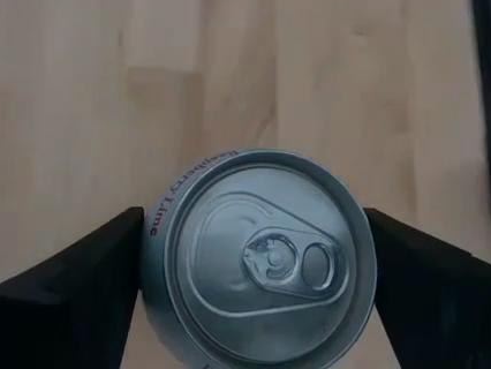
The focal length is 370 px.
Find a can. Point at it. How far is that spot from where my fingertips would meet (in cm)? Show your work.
Where the fingertips would meet: pixel (257, 230), depth ≈ 11.0 cm
Can: pixel (259, 255), depth ≈ 9.1 cm
Ahead = object depth - fingertip depth = 9.1 - 11.0 = -1.9 cm
Right of the fingertips ≈ -0.1 cm
Down from the fingertips ≈ 0.3 cm
Distance = √(ahead² + right² + down²) = √((-1.9)² + (-0.1)² + 0.3²) = 1.9 cm
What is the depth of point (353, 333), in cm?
9.2
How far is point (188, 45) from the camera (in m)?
0.236
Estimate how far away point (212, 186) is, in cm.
9.5
